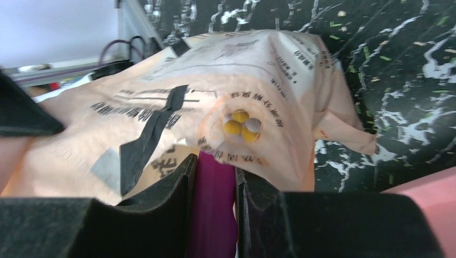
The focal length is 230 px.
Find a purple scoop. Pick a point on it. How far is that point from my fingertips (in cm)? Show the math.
Where the fingertips would meet: at (216, 159), depth ≈ 14.9 cm
Purple scoop: at (213, 233), depth ≈ 9.6 cm
Forward = object depth − fingertip depth = 9.6 − 14.9 = -5.3 cm
Right of the fingertips ≈ 0.2 cm
Down from the fingertips ≈ 2.4 cm
Straight-line distance = √(forward² + right² + down²) = √((-5.3)² + 0.2² + 2.4²) = 5.8 cm
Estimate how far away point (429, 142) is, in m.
0.188
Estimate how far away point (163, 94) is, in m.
0.160
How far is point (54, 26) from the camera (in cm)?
61.4
